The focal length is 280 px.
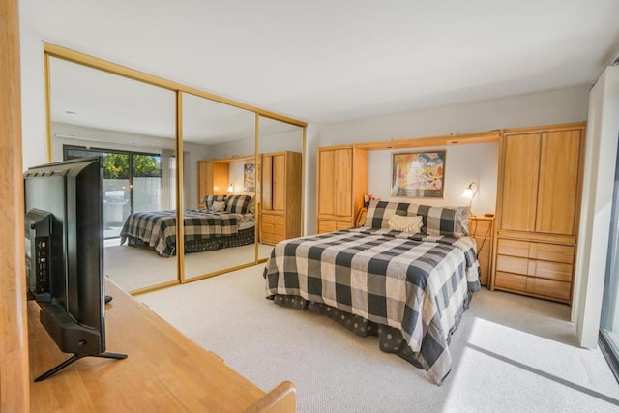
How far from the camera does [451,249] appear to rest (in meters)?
2.79

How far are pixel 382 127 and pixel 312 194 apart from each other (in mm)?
1721

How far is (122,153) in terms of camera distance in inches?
128

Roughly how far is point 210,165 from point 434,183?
3.21 meters

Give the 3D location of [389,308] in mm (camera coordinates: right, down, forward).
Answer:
(605, 770, 2148)

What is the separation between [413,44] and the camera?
2.28 metres

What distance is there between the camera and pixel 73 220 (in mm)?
729

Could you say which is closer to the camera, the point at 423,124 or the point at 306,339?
the point at 306,339

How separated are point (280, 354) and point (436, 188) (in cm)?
315

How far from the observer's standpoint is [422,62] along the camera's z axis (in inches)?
103

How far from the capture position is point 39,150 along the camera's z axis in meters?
2.36

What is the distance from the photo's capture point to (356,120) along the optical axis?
15.9 feet

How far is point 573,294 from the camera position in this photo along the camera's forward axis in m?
2.78

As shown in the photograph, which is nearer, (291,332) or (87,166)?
(87,166)

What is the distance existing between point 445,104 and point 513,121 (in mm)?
827

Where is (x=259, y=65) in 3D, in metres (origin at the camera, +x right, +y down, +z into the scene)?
(-0.48, -1.35, 2.72)

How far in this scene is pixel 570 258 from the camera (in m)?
2.97

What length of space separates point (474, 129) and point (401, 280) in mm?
2725

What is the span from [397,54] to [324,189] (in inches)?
102

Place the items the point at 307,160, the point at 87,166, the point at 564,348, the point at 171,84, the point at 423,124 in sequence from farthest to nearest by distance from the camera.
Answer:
the point at 307,160
the point at 423,124
the point at 171,84
the point at 564,348
the point at 87,166

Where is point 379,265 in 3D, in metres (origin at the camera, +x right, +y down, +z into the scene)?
(0.56, 0.47, 2.25)

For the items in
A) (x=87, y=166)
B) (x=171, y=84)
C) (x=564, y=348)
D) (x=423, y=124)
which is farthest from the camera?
(x=423, y=124)

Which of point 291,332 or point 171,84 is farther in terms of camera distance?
point 171,84
